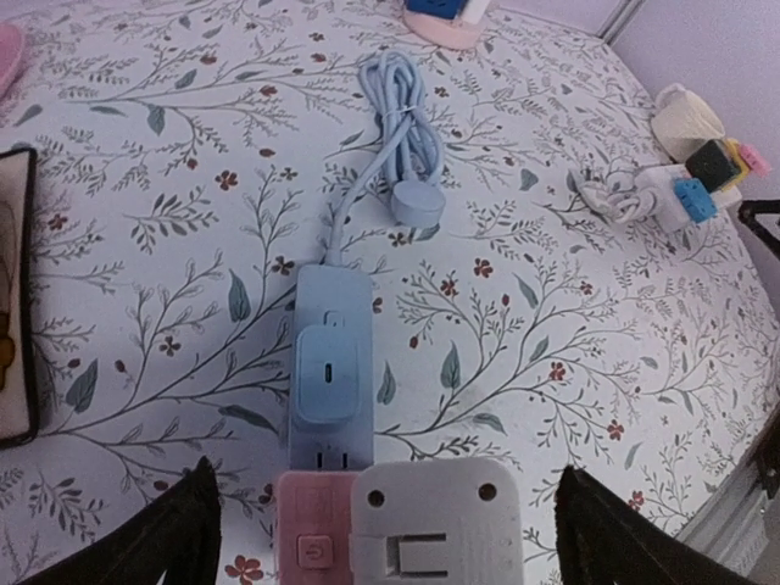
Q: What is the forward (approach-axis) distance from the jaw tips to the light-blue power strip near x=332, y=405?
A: 2.6 inches.
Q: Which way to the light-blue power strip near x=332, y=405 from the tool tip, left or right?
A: Left.
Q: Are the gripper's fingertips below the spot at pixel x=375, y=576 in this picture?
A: No.
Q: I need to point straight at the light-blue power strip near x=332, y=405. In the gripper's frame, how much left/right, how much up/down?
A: 0.9 inches left / 1.1 inches down.
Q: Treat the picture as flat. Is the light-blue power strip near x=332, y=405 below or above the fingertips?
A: Above.
